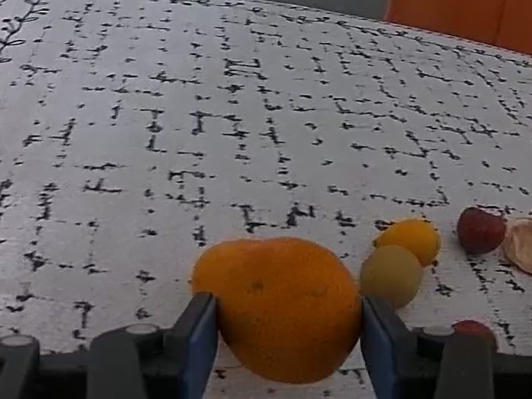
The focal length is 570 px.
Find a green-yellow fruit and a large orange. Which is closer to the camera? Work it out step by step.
Green-yellow fruit: pixel (393, 273), depth ≈ 22.7 cm
Large orange: pixel (287, 296), depth ≈ 13.0 cm
Depths: 13.0 < 22.7
Answer: large orange
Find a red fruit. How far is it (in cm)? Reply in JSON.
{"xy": [482, 231], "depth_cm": 27.0}
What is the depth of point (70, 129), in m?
0.285
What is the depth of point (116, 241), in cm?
22.6
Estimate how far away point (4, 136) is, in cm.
26.6
